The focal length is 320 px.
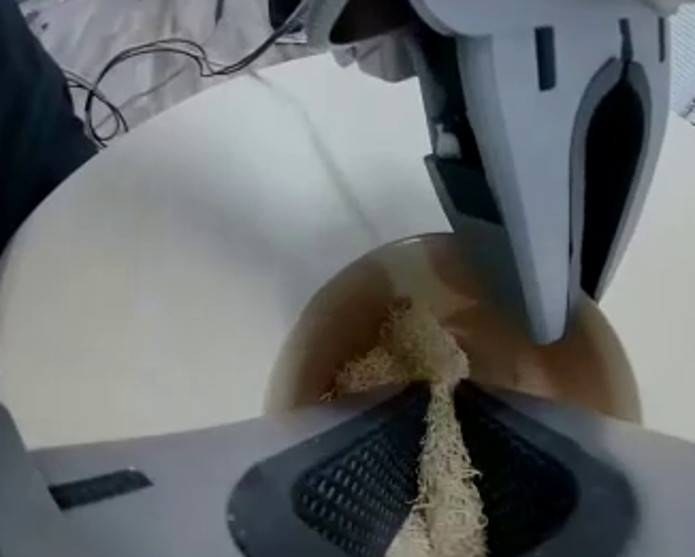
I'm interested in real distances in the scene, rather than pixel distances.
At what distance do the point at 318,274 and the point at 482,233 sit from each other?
0.297 feet

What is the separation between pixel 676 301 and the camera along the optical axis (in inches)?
5.56

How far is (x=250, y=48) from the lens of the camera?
1.33 meters

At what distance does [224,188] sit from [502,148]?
160 mm

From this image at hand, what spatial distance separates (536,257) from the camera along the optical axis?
0.284ft

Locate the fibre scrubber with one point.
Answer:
(401, 346)

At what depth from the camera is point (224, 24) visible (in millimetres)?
1418

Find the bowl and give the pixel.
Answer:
(329, 329)

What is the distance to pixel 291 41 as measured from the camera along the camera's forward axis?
1335mm

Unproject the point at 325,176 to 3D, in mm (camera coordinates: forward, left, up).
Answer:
(188, 15, 60)

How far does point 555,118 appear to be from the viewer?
6.6cm

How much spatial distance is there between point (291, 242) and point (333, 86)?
138 mm

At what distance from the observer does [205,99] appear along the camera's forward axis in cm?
21.7

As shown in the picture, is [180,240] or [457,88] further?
[180,240]

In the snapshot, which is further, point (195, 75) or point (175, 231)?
point (195, 75)

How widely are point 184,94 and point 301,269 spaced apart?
144.8cm

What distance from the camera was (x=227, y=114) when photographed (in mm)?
210

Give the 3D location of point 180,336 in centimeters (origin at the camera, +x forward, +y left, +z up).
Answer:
(15.3, 7.9, -2.8)

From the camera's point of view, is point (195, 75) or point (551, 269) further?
point (195, 75)
